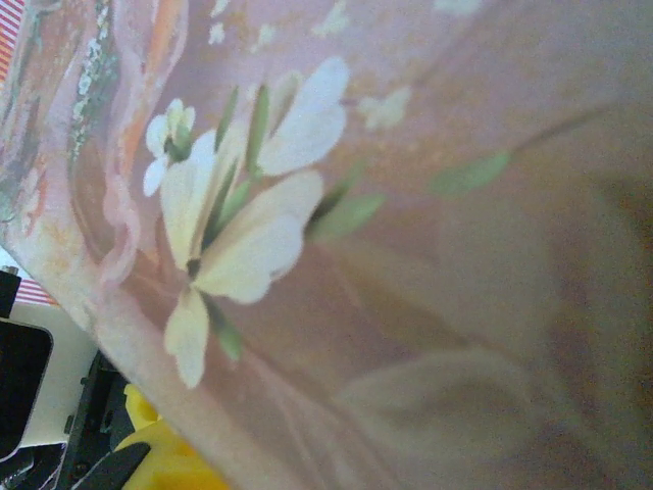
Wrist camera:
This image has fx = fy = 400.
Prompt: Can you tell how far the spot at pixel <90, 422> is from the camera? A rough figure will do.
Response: about 14 centimeters

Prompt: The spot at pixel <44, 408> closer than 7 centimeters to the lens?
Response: no

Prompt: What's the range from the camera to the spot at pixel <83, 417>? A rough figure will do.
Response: about 14 centimeters

